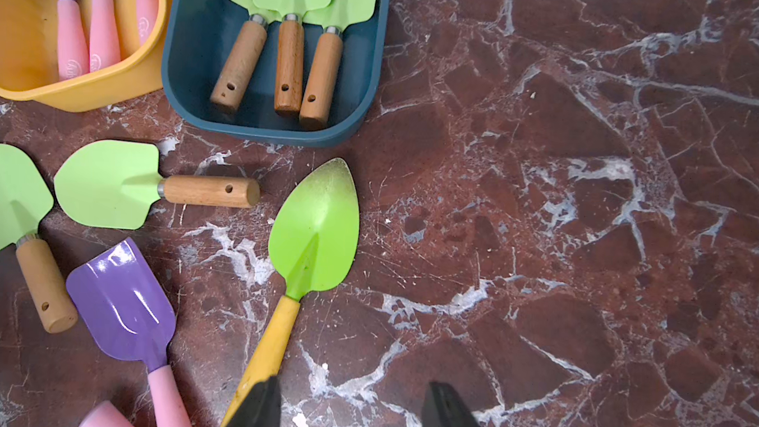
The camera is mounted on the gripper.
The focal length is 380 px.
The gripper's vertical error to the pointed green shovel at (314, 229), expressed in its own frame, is 8.8 cm down.
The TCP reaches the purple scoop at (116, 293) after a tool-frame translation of 19.4 cm left, 12.8 cm down and 17.7 cm forward.
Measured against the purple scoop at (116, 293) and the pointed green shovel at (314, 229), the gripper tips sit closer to the pointed green shovel.
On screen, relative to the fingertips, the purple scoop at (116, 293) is higher.
